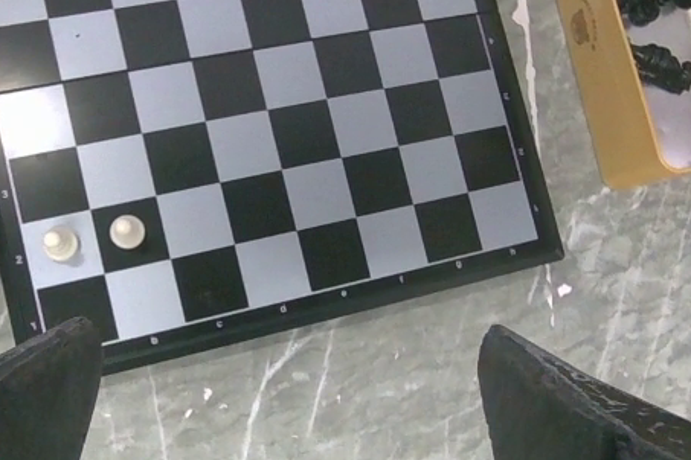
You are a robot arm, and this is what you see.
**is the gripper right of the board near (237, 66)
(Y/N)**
Y.

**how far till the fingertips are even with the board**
8.0 inches.

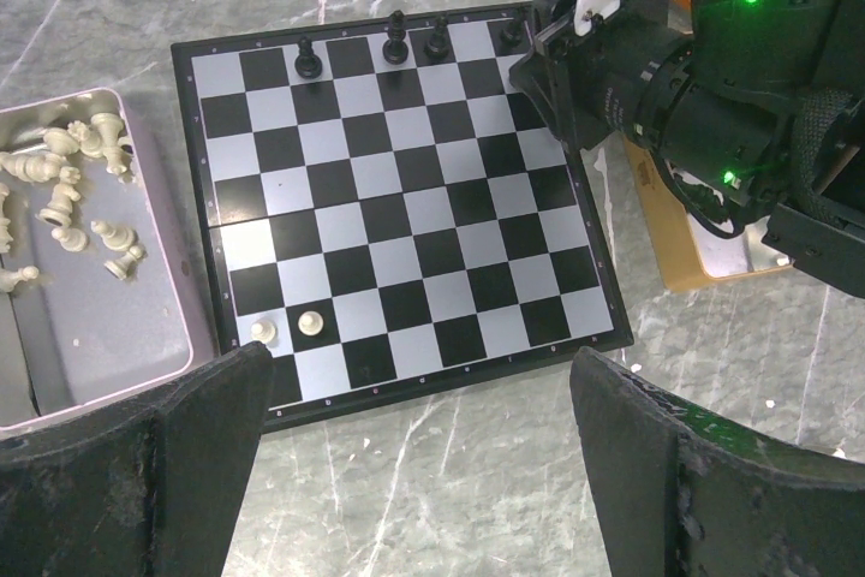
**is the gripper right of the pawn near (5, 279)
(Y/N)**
Y.

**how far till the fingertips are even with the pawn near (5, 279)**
5.2 inches.

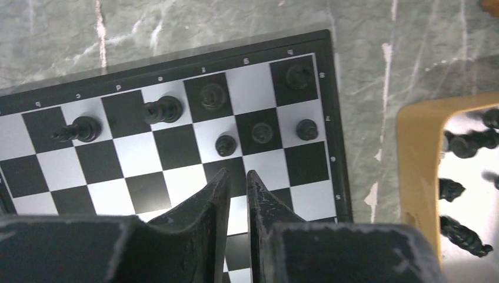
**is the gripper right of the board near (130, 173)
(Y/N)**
Y.

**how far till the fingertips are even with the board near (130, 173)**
1.0 inches.

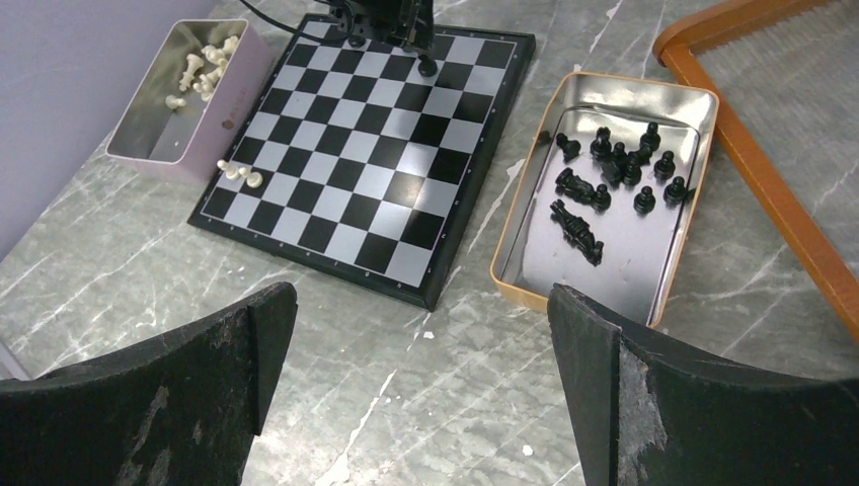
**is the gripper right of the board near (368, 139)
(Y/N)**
Y.

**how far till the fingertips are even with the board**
10.6 inches.

